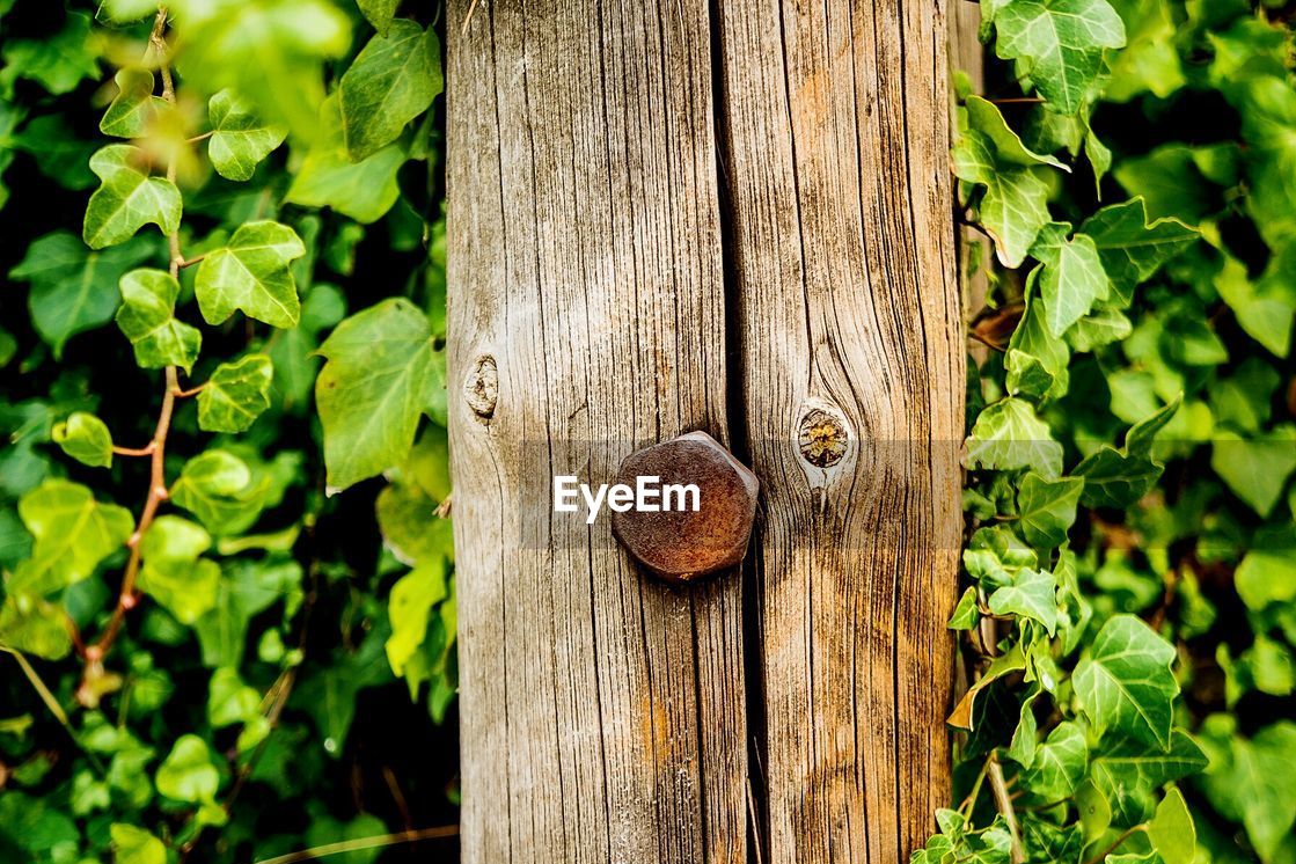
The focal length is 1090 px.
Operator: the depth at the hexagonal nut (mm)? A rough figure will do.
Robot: 264 mm
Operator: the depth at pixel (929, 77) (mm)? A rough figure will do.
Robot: 283 mm
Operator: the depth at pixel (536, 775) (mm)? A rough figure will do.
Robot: 283 mm
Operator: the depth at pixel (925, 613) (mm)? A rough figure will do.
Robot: 291 mm
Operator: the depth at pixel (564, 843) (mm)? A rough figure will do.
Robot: 280 mm
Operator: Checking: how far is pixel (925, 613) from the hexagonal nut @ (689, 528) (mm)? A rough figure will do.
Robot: 71 mm
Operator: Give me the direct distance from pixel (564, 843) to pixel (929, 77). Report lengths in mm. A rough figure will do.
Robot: 219 mm
